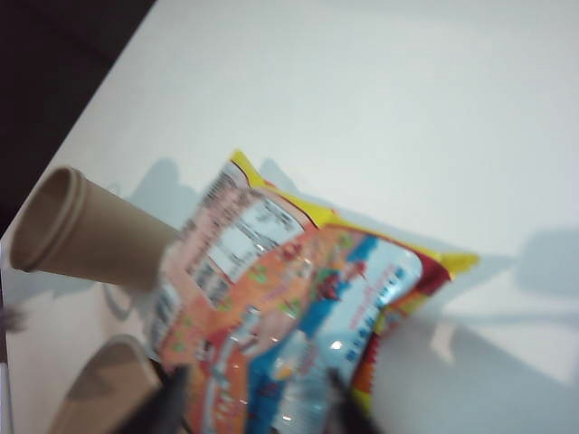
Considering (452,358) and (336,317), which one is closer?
(336,317)

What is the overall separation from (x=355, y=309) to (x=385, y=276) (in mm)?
15

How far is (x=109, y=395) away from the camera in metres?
0.264

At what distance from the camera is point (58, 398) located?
0.364 m

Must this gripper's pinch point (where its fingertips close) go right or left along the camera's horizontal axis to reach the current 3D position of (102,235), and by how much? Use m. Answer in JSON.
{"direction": "left", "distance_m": 0.116}

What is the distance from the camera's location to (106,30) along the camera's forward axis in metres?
2.482

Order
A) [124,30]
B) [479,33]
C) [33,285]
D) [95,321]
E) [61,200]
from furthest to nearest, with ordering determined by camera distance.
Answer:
[124,30] → [33,285] → [95,321] → [61,200] → [479,33]

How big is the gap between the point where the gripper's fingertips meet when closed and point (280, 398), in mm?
53

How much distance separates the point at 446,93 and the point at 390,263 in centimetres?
13.5

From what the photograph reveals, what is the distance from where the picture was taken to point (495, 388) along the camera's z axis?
0.160 meters

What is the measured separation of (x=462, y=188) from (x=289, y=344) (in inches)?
4.62

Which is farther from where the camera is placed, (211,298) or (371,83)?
(371,83)

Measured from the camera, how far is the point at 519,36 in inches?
8.66

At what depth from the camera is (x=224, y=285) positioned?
0.188 metres

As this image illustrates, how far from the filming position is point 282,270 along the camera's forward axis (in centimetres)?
18.1

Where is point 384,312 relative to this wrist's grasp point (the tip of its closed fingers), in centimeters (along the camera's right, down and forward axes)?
(3.9, -0.4, 4.4)

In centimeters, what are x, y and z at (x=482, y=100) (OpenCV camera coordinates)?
(9.9, -6.0, 21.7)

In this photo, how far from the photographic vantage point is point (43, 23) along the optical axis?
221.4 centimetres

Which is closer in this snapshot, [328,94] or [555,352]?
[555,352]

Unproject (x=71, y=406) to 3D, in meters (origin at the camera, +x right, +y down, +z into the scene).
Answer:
(-0.138, 0.118, 0.256)

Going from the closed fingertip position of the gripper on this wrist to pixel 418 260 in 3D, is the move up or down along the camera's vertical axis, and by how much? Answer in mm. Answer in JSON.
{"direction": "up", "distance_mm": 22}

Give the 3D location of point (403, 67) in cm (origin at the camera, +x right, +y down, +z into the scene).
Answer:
(6.9, -9.5, 26.4)

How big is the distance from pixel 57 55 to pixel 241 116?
7.982 feet

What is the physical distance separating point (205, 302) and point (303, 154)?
0.451ft

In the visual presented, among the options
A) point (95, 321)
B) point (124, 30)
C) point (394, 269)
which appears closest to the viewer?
point (394, 269)

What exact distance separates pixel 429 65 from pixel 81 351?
0.367 metres

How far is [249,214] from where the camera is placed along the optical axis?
210mm
